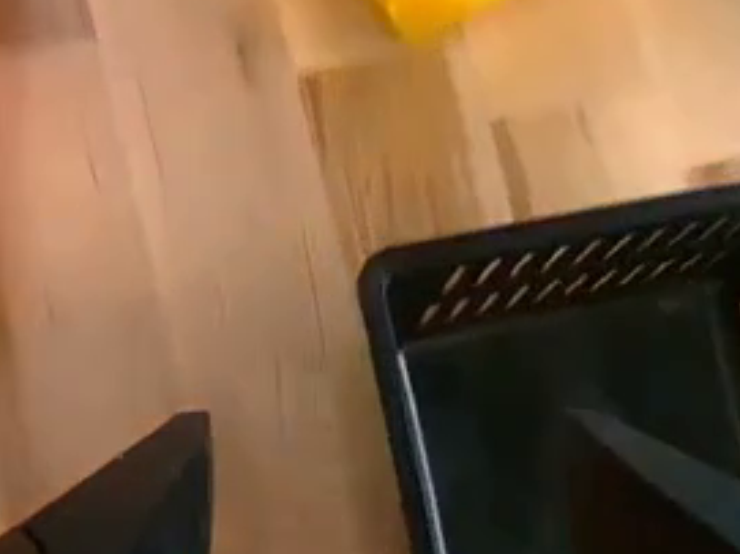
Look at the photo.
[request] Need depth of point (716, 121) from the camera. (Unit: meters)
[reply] 0.237 meters
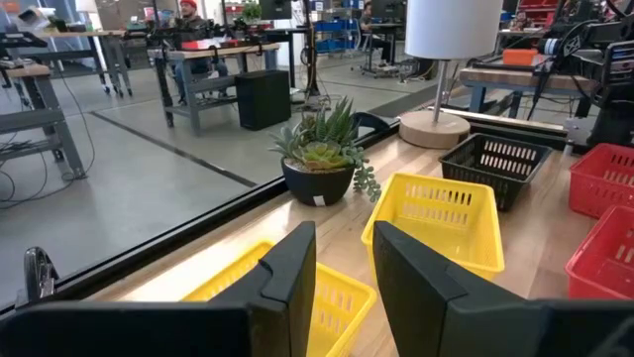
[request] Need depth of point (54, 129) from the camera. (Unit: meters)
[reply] 2.393 meters
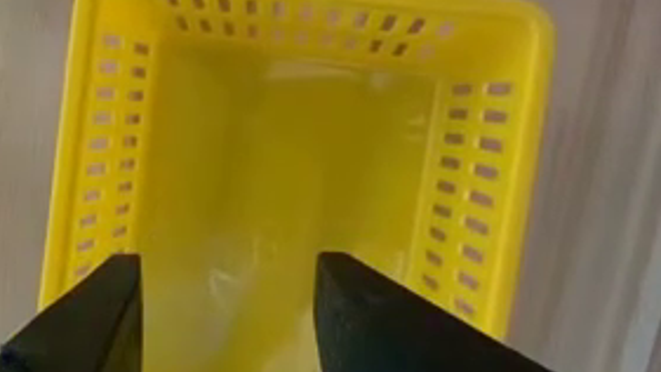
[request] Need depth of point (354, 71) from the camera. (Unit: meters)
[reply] 0.241 meters
